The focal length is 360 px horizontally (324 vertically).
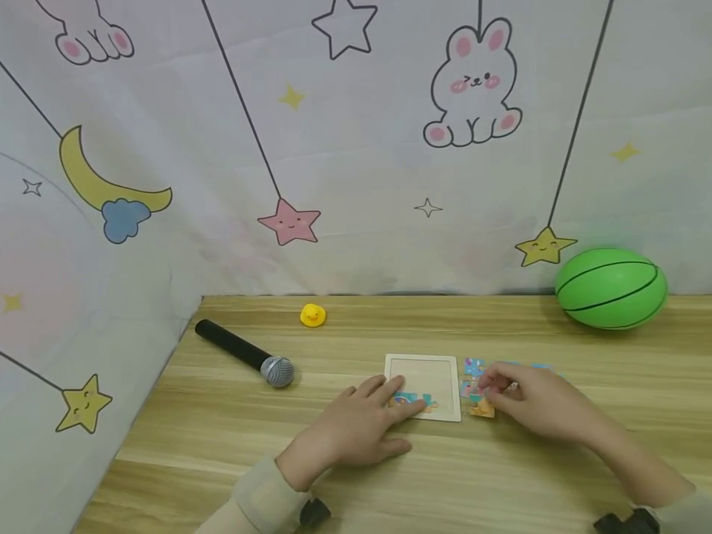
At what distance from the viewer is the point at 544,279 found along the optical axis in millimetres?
641

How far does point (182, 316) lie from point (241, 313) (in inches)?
4.60

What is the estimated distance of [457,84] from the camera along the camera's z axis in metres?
0.41

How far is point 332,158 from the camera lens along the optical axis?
49.6 cm

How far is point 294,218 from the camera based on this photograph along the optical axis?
1.883 ft

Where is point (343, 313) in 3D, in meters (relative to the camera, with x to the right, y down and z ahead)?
(-0.023, 0.096, 0.671)

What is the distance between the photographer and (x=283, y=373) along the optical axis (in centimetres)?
56.5

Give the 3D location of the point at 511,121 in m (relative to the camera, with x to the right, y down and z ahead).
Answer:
(0.185, -0.194, 0.451)

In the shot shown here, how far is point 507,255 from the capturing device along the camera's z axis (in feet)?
2.02

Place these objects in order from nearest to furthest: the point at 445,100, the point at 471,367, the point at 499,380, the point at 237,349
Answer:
the point at 445,100, the point at 499,380, the point at 471,367, the point at 237,349

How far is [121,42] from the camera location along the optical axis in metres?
0.40

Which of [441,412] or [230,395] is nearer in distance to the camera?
[441,412]

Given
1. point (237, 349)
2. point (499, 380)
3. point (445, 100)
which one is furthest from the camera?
point (237, 349)

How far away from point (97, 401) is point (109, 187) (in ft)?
1.20

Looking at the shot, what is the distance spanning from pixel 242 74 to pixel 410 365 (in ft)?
1.66

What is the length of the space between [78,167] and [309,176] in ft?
1.12

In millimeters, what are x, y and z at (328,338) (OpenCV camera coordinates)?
(-50, 140, 638)

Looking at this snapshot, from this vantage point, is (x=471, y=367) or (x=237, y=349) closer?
(x=471, y=367)

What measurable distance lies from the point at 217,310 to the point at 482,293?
51.0 centimetres

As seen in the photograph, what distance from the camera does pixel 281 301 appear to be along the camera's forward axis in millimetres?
716

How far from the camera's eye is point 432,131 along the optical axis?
453mm

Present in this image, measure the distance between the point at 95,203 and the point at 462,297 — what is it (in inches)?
25.03

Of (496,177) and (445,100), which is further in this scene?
(496,177)
